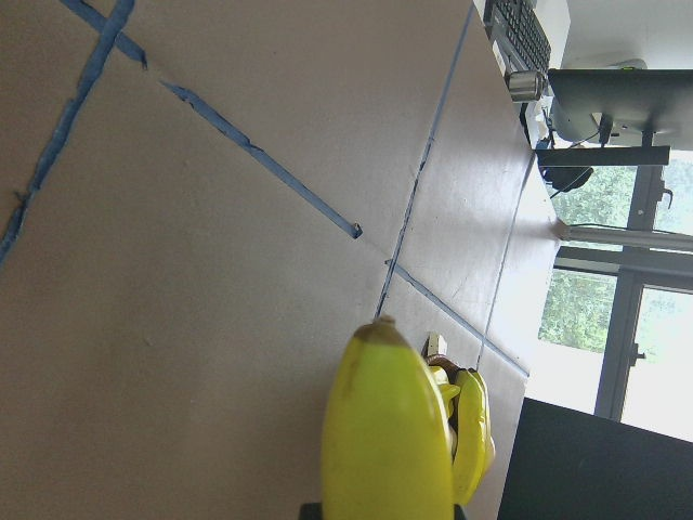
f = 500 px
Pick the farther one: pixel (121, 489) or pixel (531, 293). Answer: pixel (531, 293)
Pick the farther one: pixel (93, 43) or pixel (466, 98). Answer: pixel (466, 98)
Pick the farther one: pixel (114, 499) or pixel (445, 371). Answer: pixel (445, 371)
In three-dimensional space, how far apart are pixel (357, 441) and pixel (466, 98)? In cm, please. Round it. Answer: approx. 62 centimetres
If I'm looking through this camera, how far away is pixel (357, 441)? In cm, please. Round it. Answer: approx. 21 centimetres
